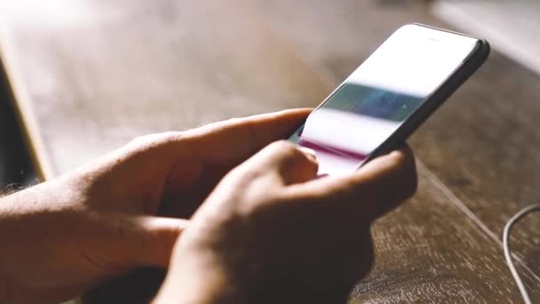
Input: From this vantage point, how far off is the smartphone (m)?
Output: 0.394
